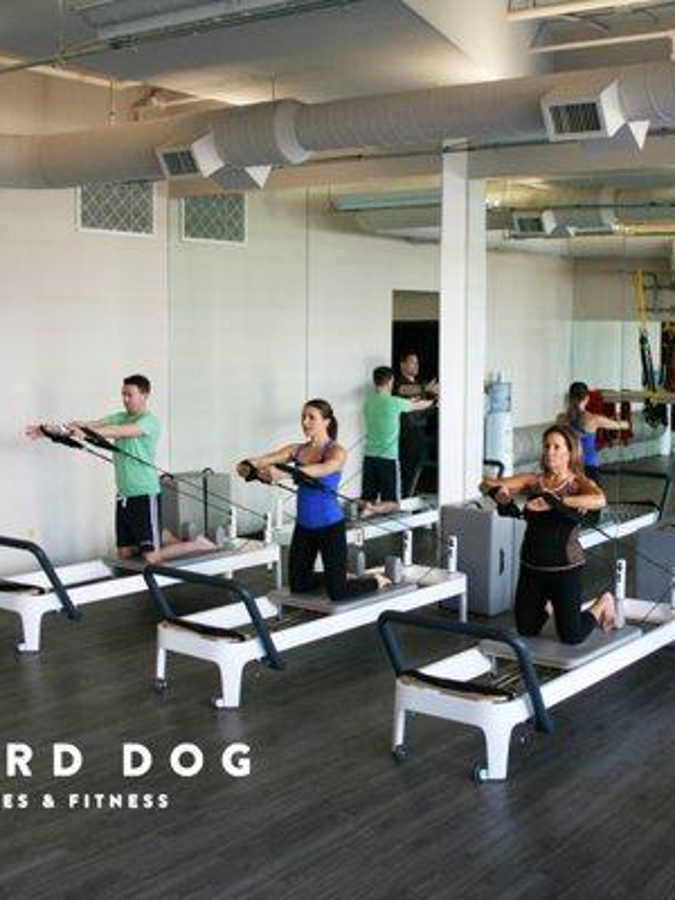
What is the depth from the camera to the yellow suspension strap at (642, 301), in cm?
654.3
